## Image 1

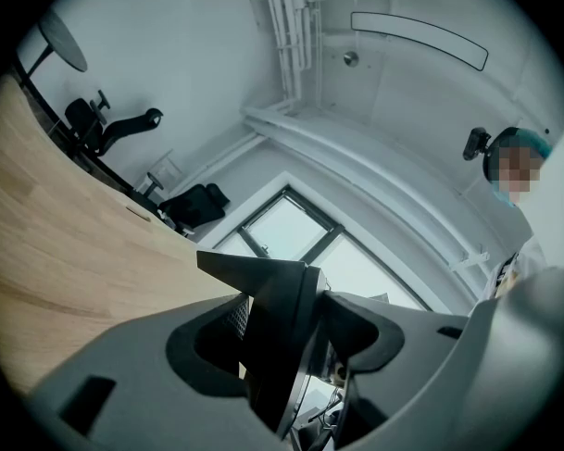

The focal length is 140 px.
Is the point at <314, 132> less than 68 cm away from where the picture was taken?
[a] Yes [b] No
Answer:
b
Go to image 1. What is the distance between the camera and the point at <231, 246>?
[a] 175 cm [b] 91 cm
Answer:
a
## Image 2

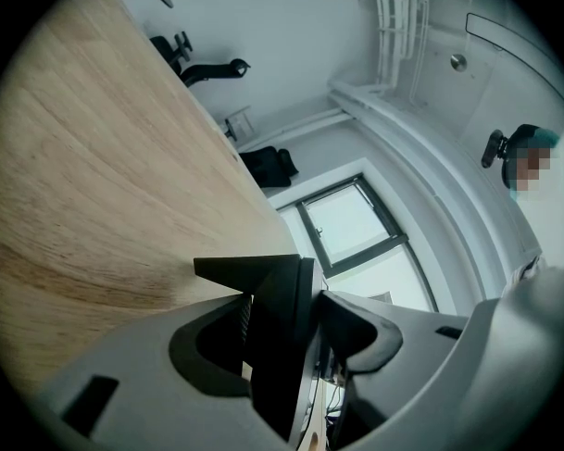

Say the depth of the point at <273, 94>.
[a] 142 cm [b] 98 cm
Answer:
a
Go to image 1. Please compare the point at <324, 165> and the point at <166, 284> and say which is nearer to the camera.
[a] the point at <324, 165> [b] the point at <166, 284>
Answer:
b
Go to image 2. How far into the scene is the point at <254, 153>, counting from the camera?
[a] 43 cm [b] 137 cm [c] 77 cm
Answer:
b
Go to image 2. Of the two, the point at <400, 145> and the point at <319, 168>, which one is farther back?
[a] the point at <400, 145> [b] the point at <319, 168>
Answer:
b
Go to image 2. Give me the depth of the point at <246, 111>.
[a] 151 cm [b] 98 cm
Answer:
a
